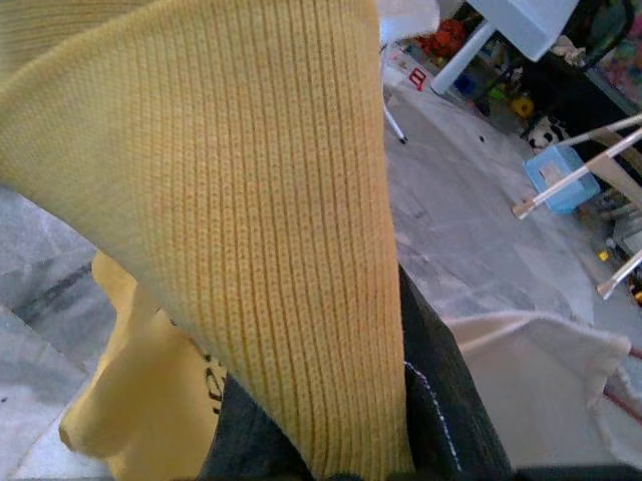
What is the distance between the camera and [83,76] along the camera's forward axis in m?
0.071

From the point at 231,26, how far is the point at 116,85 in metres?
0.022

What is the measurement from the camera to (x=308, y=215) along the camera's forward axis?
0.061 metres

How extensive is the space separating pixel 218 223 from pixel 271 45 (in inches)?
1.11

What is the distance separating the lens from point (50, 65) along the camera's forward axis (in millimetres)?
73

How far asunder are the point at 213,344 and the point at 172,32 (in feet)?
0.160

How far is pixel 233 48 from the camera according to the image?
63 mm

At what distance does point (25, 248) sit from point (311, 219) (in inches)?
37.44

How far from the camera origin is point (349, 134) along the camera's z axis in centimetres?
6.4

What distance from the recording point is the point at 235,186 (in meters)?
0.061

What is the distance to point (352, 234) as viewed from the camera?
0.062 meters

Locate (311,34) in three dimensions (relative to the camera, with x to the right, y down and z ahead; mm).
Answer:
(-1, -30, 62)

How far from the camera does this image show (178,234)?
62mm

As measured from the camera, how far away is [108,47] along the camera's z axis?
69 millimetres

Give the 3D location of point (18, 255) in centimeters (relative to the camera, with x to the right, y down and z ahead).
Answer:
(-58.8, 4.1, 80.2)

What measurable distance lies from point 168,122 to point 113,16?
0.024m

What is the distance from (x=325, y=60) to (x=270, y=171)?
0.019 meters

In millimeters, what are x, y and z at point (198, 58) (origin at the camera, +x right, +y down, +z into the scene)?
(-19, -27, 64)
